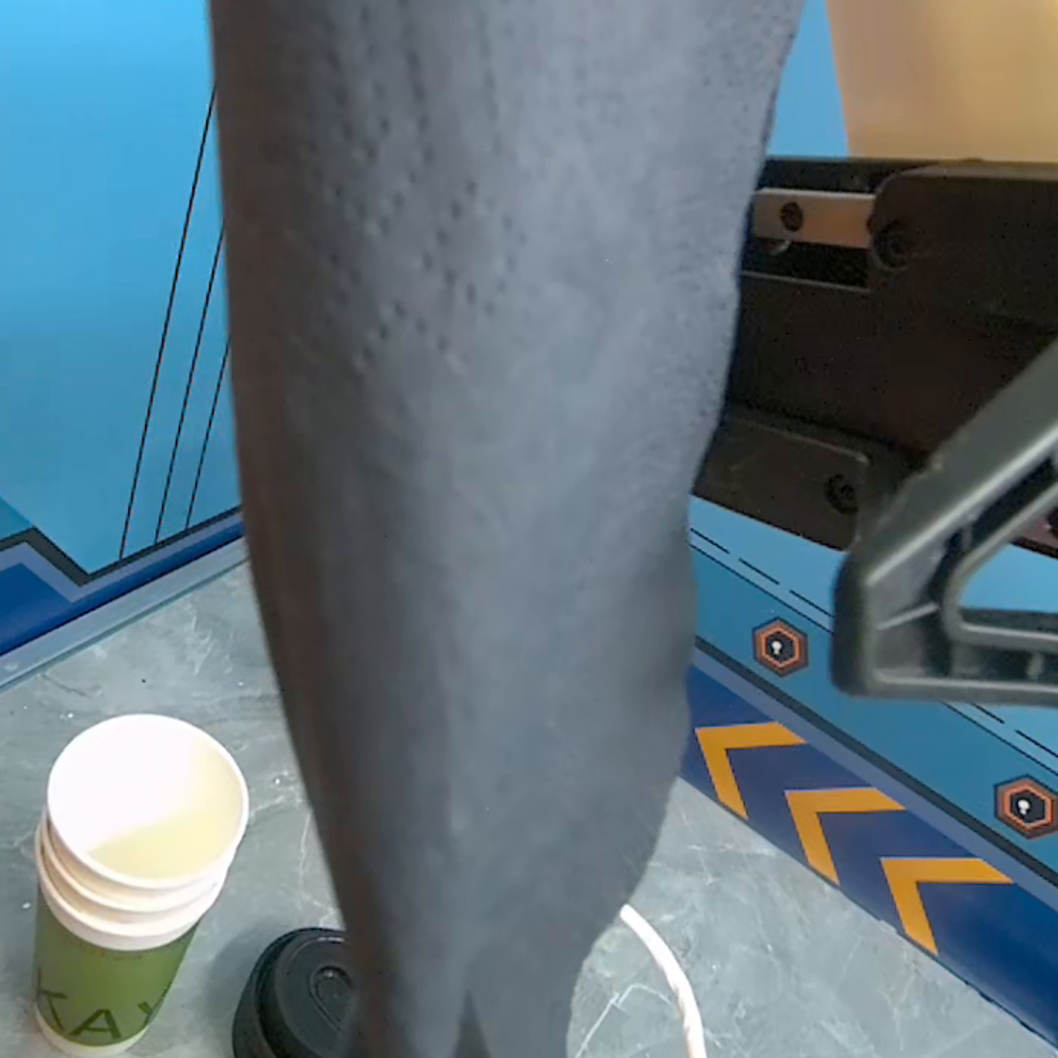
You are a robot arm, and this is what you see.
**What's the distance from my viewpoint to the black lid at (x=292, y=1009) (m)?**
0.514 metres

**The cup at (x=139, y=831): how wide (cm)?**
7.6 centimetres

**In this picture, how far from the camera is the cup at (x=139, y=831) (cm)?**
45.0 centimetres

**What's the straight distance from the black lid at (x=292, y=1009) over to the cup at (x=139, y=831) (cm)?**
13.7 centimetres

